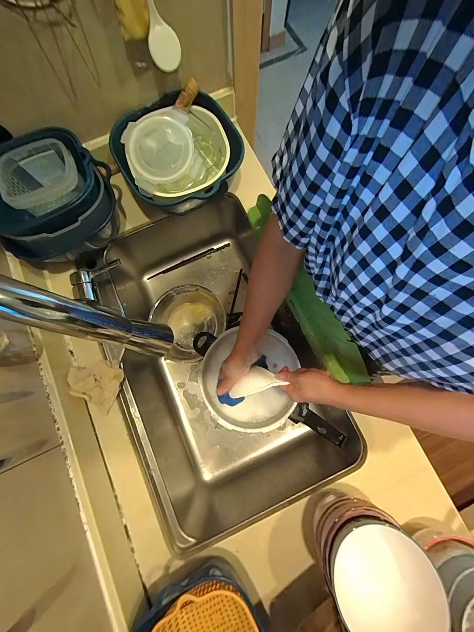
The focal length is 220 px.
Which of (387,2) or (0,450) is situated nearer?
(387,2)

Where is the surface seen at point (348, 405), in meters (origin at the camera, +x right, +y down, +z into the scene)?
(0.178, 0.142, 0.353)

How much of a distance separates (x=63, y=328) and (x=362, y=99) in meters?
0.275

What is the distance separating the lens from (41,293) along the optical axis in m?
0.162

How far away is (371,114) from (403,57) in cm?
2.8

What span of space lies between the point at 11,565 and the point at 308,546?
1.455ft

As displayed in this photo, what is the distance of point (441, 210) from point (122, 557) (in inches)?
26.42

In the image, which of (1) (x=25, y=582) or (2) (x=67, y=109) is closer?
(1) (x=25, y=582)

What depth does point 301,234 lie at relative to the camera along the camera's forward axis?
0.290m

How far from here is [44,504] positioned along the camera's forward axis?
1.084 feet

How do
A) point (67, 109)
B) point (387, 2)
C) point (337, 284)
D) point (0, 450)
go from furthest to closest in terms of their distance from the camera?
point (67, 109), point (0, 450), point (337, 284), point (387, 2)

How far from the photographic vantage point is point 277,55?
1.526 m

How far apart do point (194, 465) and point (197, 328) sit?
0.377 meters

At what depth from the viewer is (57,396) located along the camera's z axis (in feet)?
1.342

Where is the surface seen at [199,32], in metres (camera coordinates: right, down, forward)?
(-0.069, -0.524, 0.410)

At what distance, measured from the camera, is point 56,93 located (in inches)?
17.32

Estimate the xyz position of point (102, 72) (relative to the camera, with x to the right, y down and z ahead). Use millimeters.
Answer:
(-244, -440, 401)

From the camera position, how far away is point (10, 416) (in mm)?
329

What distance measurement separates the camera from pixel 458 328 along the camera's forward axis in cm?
19.5

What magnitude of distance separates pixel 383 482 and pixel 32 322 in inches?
23.08

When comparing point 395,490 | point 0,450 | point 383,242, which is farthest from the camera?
point 395,490

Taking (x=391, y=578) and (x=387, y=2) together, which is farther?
(x=391, y=578)

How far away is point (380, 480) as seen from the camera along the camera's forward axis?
0.421 m
